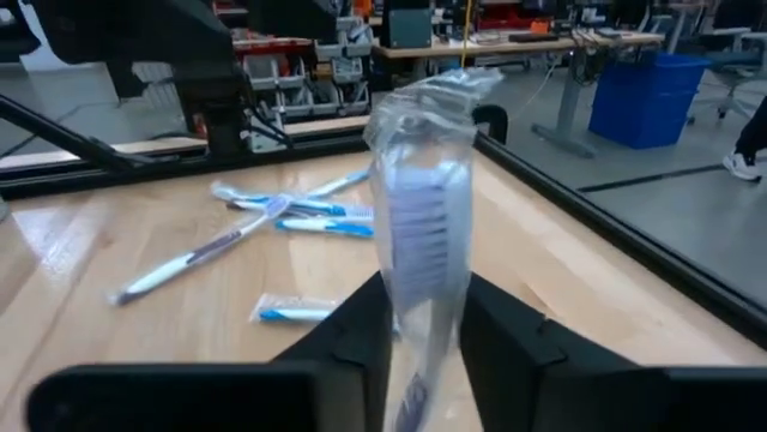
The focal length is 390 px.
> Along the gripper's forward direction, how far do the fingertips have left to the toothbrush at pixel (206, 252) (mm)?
238 millimeters
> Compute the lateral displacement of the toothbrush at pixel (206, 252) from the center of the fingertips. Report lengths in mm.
left 183 millimeters
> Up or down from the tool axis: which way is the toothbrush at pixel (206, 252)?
down
